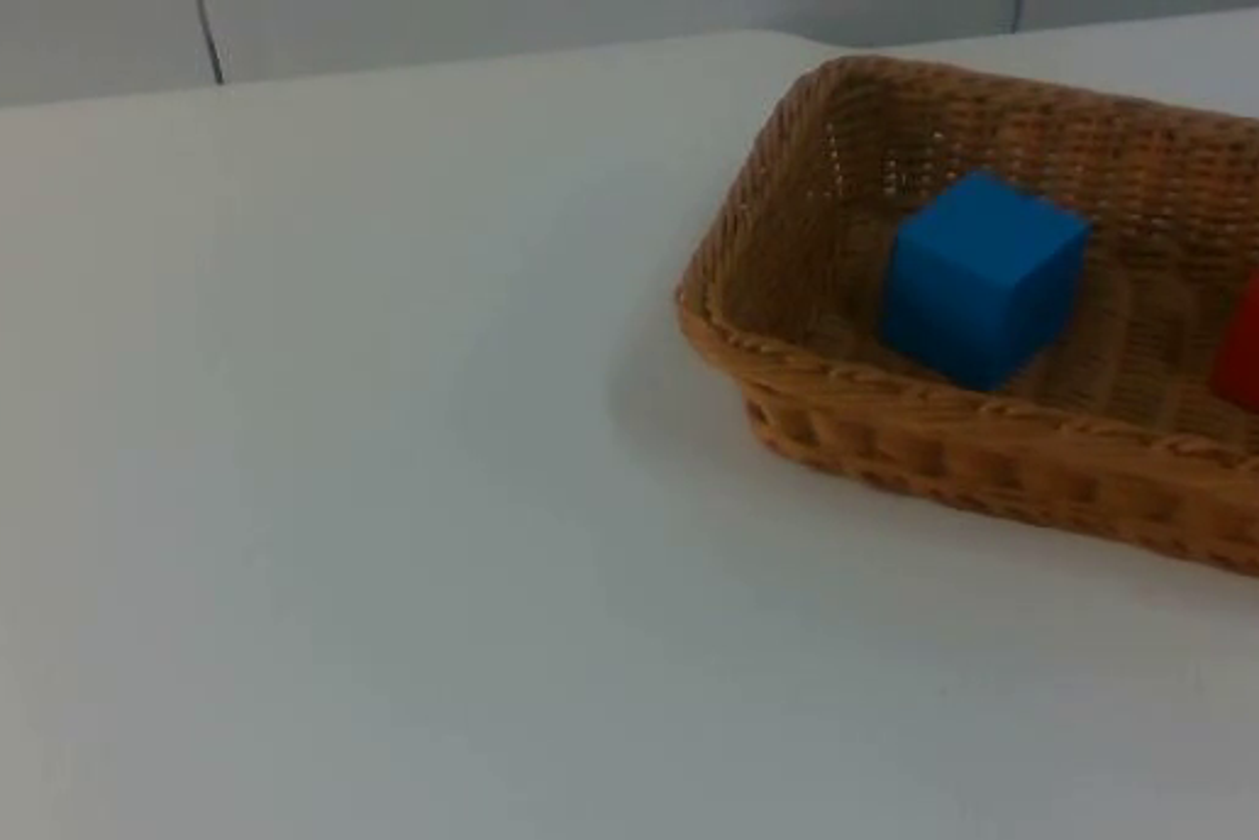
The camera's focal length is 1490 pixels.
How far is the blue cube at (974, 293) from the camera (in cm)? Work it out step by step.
Actual size ≈ 6.7 cm
Opposite edges: (939, 369), (1021, 194)
Size in pixels = √((1021 − 939)² + (369 − 194)²) = 193 px
Distance from the camera = focal length × actual size / size in pixels = 1490 × 6.7 / 193 = 51.7 cm
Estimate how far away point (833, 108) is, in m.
0.592
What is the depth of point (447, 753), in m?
0.476
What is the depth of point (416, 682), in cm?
49.5
